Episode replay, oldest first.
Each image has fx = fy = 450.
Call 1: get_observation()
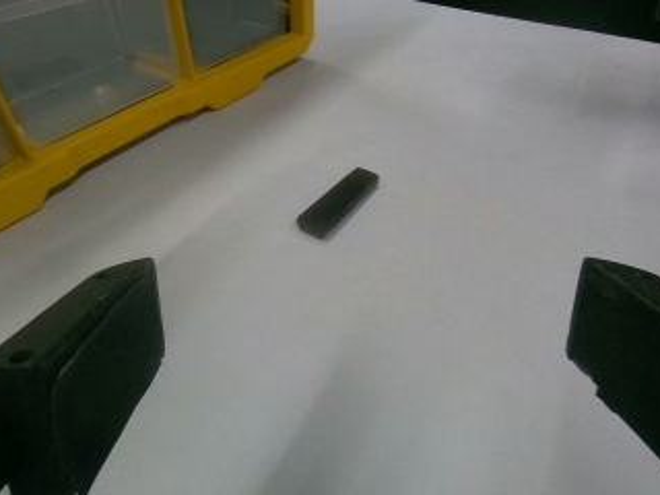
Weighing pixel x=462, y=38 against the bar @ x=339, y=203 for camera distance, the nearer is the bar @ x=339, y=203.
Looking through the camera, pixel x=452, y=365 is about 188 millimetres away.
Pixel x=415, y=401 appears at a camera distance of 176 millimetres.
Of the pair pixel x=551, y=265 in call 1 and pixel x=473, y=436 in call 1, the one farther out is pixel x=551, y=265 in call 1.
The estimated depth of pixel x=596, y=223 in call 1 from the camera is 258 millimetres.
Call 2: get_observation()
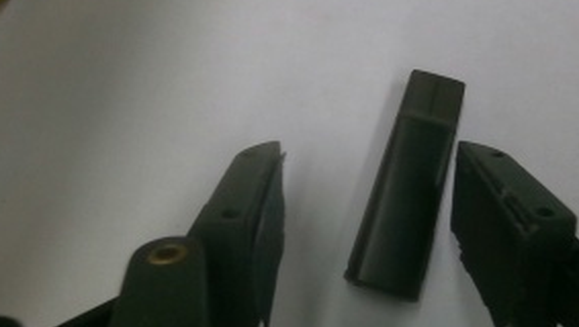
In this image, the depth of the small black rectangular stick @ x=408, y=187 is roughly 113 millimetres.
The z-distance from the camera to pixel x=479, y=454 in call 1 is 163 millimetres.
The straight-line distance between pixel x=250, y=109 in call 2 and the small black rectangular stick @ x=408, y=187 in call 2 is 51 millimetres.
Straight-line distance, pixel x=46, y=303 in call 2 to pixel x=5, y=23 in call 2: 91 millimetres.
